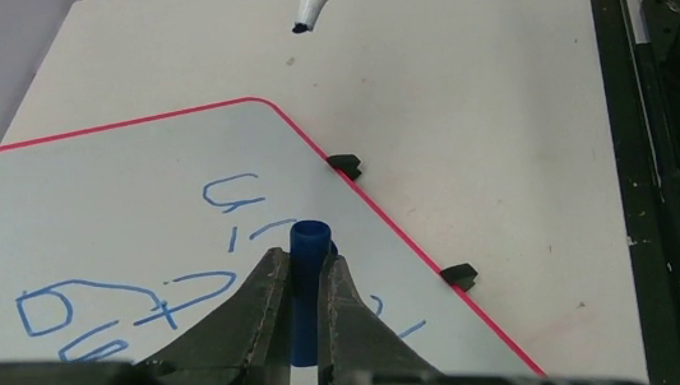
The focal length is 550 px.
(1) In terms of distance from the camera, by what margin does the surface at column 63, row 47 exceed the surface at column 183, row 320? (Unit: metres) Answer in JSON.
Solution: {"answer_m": 0.420}
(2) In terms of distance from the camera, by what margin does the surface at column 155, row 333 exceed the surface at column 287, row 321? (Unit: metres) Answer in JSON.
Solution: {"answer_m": 0.223}
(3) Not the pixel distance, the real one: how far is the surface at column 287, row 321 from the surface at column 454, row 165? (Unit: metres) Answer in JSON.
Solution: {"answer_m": 0.410}
